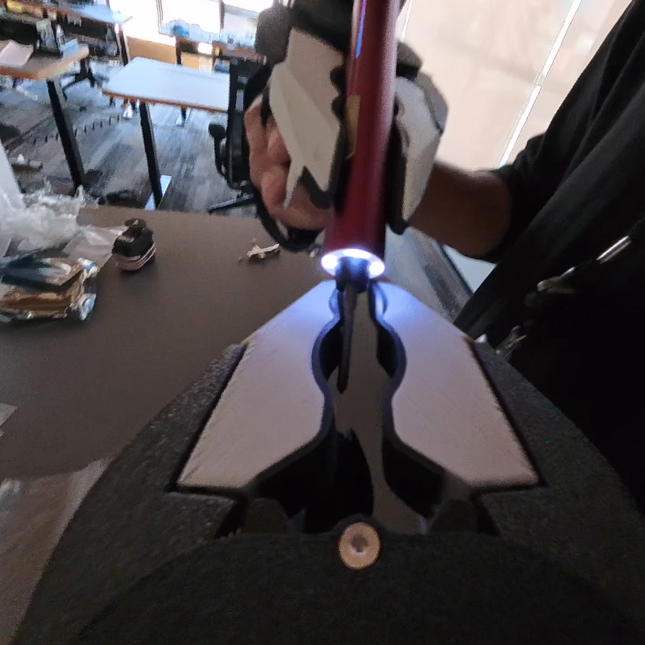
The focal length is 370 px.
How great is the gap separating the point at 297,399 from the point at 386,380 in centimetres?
31.8

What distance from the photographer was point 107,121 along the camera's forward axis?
348.6 cm

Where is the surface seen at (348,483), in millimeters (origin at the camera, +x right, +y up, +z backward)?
(24, -129, -303)

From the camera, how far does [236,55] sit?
133.54 inches

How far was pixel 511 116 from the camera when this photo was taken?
208.1cm

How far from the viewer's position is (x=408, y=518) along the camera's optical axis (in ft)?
0.95

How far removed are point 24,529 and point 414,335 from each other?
0.29 meters

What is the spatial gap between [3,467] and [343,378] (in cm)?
28.9

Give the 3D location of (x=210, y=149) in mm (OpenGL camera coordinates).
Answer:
(-983, 1604, -3467)

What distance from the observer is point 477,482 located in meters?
0.06

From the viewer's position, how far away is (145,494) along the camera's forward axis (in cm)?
6.7

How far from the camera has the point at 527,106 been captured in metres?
1.95

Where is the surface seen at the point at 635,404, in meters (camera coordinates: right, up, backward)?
(0.172, -0.044, -0.183)

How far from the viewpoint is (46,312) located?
37.5cm

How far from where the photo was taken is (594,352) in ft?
0.66

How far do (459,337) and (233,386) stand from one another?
5.7cm

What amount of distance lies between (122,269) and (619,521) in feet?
1.61

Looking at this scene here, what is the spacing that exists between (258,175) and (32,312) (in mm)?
282
